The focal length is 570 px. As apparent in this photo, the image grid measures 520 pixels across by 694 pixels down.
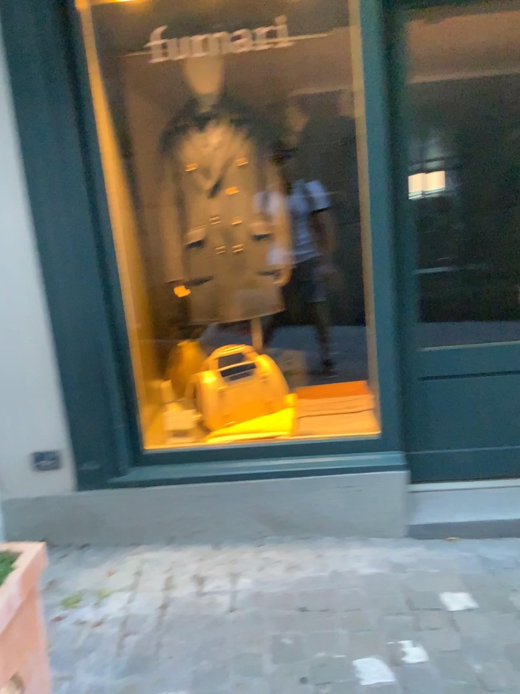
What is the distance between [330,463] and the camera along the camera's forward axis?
2201mm

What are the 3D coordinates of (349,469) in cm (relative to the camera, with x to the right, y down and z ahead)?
(34, 49, 218)

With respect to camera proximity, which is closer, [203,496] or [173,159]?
[203,496]

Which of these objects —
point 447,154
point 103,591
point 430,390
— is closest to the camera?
point 103,591

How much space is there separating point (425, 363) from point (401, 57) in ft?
3.79

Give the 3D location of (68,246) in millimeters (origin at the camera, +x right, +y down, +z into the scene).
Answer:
(-699, -339, 2096)

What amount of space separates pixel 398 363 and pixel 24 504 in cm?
159

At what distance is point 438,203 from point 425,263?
226 millimetres

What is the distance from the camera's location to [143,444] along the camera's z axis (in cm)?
246

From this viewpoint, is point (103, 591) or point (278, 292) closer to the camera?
point (103, 591)

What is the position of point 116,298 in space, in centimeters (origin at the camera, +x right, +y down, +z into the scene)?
(-54, -16, 217)

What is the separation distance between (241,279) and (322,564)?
123cm

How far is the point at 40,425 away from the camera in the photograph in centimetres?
218

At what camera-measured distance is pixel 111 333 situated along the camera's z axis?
219 cm

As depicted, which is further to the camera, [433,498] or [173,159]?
[173,159]

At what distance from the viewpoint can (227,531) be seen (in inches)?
87.8

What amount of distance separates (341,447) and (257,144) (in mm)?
1342

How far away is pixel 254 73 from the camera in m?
3.26

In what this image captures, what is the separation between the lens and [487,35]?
9.93 feet

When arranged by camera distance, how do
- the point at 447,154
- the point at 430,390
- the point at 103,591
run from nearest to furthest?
the point at 103,591 → the point at 447,154 → the point at 430,390

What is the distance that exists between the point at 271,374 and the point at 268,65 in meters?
1.86

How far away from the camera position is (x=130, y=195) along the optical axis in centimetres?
262

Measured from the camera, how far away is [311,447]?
2258mm
